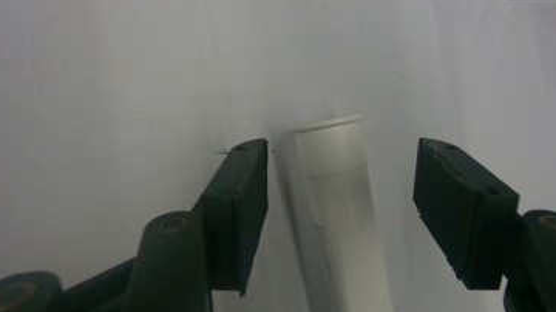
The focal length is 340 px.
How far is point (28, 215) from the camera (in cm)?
11.2
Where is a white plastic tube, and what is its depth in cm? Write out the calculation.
Position in the image: (329, 139)
Endpoints: (316, 232), (376, 222)
Span in pixels = sqrt((376 - 316)**2 + (232 - 222)**2) = 61 px
Actual span ~ 2.1 cm
Depth = focal length * actual span / span in pixels = 340 * 2.1 / 61 = 11.7 cm
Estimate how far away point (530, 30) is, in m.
0.16
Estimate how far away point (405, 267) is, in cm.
14.5
